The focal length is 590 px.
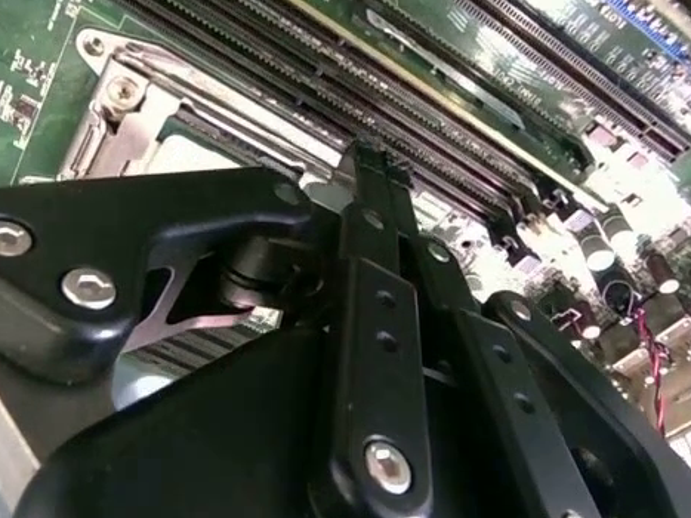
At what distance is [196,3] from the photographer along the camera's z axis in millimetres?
140

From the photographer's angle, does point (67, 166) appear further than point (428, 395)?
Yes

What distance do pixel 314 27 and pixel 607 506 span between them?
118 mm

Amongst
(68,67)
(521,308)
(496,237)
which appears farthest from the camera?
(496,237)

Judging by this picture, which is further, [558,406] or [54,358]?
[558,406]

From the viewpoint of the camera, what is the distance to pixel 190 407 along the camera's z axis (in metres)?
0.067

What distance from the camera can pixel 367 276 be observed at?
95 millimetres

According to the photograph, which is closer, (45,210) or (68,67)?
(45,210)

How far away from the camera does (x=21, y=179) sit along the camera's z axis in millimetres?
179

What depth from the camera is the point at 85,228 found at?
79 millimetres

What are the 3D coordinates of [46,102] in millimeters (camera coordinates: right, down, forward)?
(-86, -45, 162)

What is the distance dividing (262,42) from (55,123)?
0.069 metres

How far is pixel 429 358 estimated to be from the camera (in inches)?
3.99

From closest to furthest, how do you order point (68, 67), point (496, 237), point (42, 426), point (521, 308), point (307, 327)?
point (42, 426), point (307, 327), point (521, 308), point (68, 67), point (496, 237)

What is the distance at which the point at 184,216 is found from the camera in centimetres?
9.2

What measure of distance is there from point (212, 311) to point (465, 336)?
4.5 centimetres

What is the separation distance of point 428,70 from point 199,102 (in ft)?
0.214

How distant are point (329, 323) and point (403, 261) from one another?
0.035 meters

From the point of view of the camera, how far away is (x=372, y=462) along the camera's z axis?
6.4 cm

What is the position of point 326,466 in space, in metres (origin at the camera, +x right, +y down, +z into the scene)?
(-0.002, 0.022, 0.063)

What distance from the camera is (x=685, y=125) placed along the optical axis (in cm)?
16.4

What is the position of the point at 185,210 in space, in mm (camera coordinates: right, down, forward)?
(-26, -8, 93)

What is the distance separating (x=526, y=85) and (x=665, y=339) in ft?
0.332
